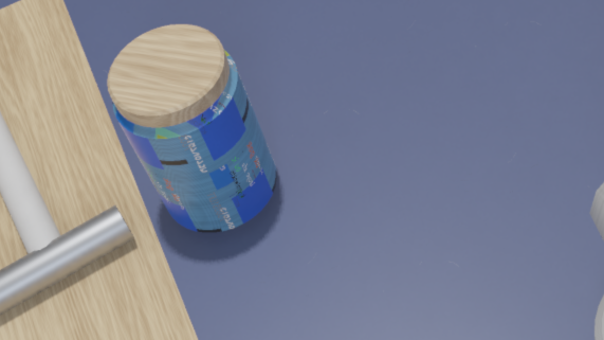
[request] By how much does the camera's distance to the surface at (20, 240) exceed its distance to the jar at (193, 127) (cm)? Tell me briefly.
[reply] 12.2cm farther.
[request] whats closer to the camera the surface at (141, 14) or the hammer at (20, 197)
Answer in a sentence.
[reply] I'd say the hammer at (20, 197).
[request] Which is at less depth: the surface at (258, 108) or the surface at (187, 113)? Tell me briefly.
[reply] Closer: the surface at (187, 113)
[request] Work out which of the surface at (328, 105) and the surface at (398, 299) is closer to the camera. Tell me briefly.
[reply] The surface at (398, 299), by the look of it.
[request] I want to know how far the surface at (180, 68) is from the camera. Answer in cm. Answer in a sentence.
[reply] The surface at (180, 68) sits about 66.7cm away.
